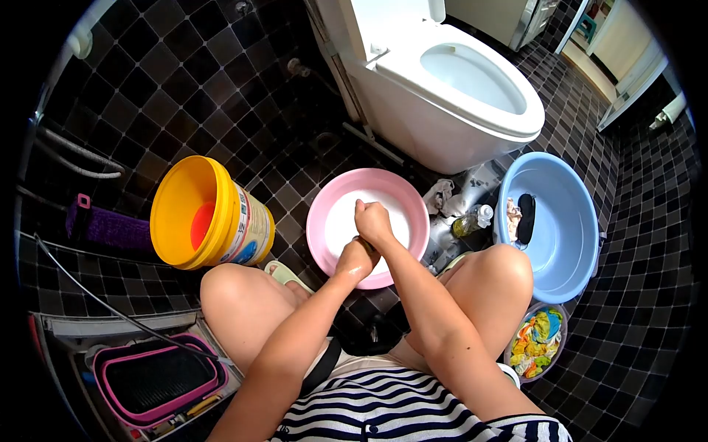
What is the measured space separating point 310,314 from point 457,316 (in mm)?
225

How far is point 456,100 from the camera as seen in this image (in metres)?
0.400

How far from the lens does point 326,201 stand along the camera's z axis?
67.7cm

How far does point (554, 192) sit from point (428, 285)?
846mm

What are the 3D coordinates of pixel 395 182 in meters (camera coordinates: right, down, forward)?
(0.100, -0.117, 0.652)

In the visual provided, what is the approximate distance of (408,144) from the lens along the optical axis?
0.705m

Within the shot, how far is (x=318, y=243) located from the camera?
0.672 metres

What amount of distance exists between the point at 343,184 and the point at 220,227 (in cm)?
37.2

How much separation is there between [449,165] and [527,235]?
41.8 cm

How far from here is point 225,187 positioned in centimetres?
47.3

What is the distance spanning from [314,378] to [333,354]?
0.262 feet

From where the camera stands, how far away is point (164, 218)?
0.482m

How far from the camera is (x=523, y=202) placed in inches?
29.05

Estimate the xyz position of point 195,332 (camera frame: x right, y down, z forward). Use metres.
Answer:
(-0.672, 0.449, 0.659)

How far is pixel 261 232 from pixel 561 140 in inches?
58.59

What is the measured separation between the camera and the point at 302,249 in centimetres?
76.8

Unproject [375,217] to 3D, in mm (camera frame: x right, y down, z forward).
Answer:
(29, -9, 431)

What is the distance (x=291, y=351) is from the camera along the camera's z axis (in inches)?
11.30
